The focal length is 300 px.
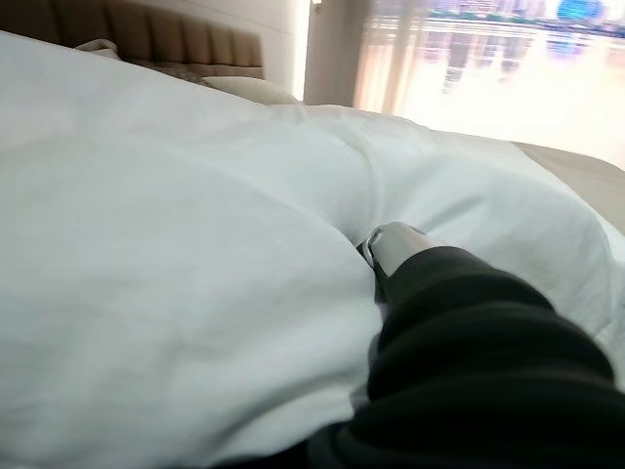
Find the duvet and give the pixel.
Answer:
[177,265]

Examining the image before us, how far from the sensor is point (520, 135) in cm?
290.1
